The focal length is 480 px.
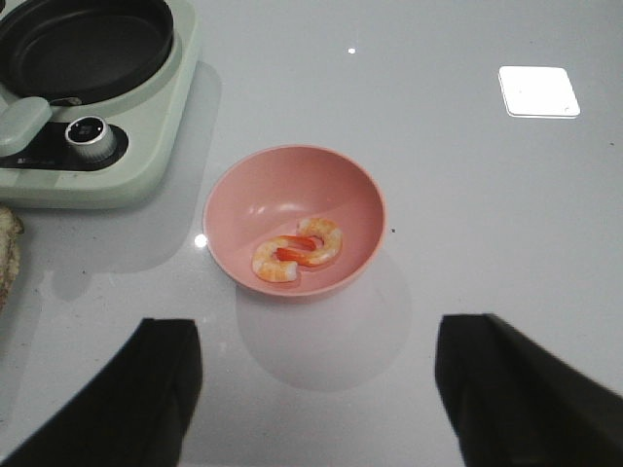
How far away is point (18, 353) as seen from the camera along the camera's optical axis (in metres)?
0.36

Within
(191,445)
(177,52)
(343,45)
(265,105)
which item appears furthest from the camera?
(343,45)

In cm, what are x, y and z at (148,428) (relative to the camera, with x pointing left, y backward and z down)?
(2.5, -7.7, 3.3)

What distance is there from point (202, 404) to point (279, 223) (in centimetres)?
15.2

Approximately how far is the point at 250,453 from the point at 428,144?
31.7 cm

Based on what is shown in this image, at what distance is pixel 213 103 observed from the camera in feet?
1.65

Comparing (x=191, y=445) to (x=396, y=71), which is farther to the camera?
(x=396, y=71)

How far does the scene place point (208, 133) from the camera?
0.48 m

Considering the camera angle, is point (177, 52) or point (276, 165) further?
point (177, 52)

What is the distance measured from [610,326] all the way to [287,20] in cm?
46.5

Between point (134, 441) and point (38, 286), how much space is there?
369mm

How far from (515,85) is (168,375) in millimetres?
524

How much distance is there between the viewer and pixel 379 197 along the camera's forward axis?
1.194 feet

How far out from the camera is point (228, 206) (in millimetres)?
377

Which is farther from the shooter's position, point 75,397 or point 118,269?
point 118,269

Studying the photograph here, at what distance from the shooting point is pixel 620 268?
0.40m

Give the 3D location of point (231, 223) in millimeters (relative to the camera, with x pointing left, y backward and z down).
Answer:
(61, -379, 1)

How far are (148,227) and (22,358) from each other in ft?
0.45

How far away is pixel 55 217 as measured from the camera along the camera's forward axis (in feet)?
1.40

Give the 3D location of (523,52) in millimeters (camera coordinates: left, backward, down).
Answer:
(-243, -547, -192)

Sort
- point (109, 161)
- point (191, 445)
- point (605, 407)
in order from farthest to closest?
point (109, 161) > point (191, 445) > point (605, 407)

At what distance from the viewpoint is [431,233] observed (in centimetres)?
41.4

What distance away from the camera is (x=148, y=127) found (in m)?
0.40
